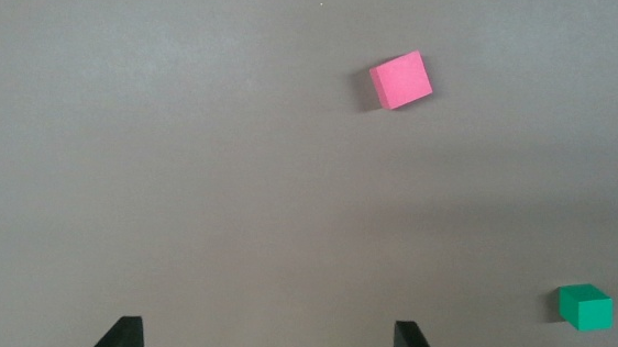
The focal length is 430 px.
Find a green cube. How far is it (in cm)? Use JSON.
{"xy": [584, 304], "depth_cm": 63.0}
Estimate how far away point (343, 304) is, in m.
0.694
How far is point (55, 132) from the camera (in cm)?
64.6
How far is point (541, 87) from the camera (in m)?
0.613
